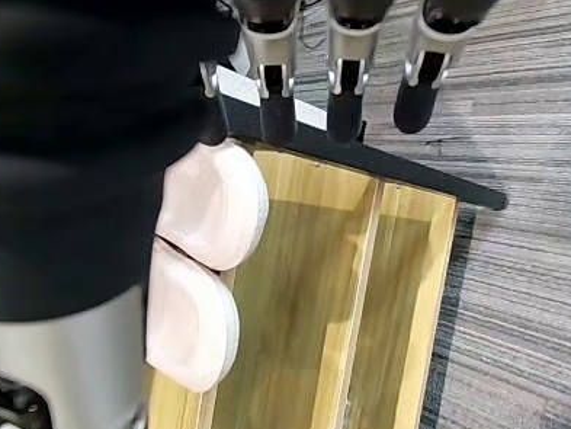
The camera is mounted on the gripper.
| estimated depth of point (393, 325) | 23.7 inches |
| estimated depth of point (209, 396) | 13.3 inches |
| estimated depth of point (106, 77) | 1.8 inches |
| estimated depth of point (218, 245) | 11.6 inches |
| estimated depth of point (458, 242) | 26.1 inches |
